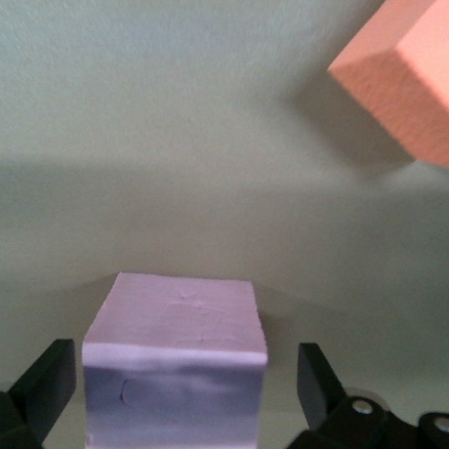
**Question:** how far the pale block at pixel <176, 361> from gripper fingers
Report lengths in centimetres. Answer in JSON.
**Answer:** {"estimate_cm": 4.1}

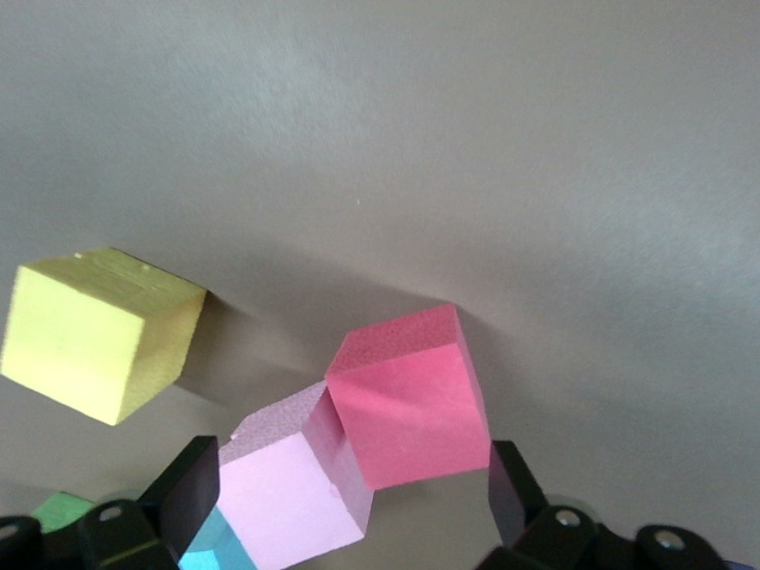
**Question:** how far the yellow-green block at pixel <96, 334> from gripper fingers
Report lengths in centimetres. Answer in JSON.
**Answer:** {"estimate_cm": 13.4}

